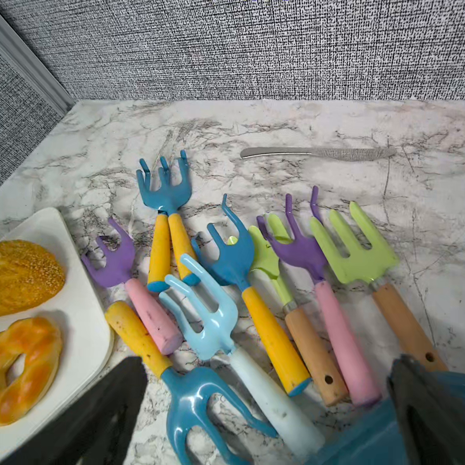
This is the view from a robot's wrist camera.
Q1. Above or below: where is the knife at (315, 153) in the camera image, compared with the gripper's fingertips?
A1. In the camera image, the knife at (315, 153) is above the gripper's fingertips.

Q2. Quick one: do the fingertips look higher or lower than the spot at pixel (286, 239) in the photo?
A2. The fingertips are lower in the photo.

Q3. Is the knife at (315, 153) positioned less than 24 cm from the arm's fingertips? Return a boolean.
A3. False

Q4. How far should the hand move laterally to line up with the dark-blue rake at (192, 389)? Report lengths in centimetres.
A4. About 7.5 cm left.

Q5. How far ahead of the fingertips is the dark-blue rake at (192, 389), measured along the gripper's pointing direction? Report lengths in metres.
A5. Close to 0.098 m.

